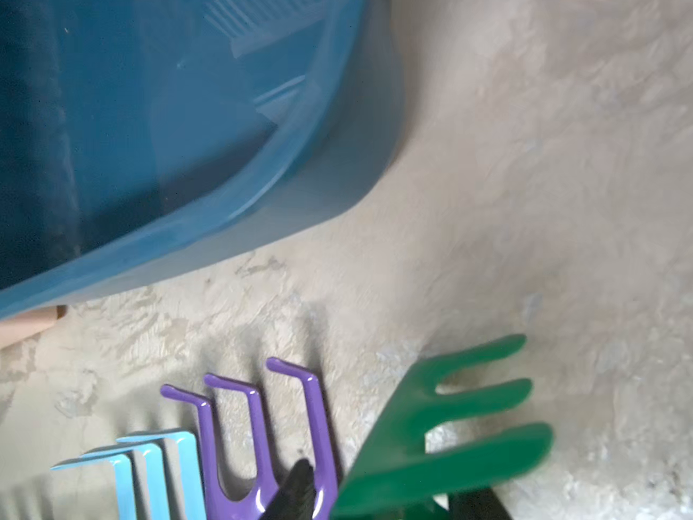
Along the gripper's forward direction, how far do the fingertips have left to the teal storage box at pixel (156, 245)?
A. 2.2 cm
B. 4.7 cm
A
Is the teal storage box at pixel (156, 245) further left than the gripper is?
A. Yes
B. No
A
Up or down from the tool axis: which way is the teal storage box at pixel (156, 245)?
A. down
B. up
B
